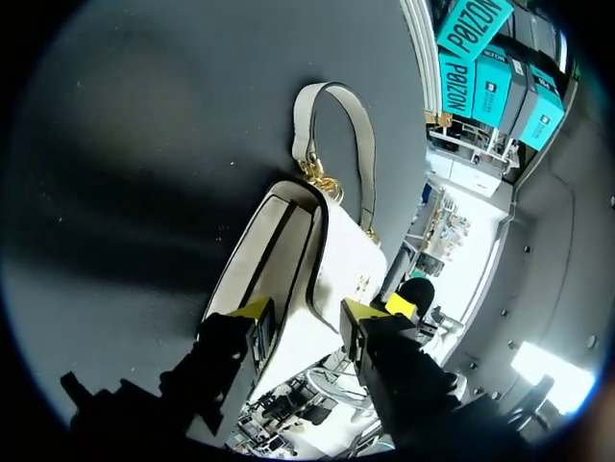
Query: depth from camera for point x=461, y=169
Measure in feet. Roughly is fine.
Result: 9
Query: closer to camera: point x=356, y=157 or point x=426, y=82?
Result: point x=356, y=157
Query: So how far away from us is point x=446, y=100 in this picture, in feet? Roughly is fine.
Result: 2
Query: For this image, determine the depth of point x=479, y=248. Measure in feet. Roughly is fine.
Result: 11
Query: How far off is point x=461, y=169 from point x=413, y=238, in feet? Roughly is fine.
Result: 6
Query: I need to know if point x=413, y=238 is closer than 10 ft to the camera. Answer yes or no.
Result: No.
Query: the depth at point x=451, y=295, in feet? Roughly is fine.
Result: 12
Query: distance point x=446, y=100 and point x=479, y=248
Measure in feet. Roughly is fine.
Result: 14
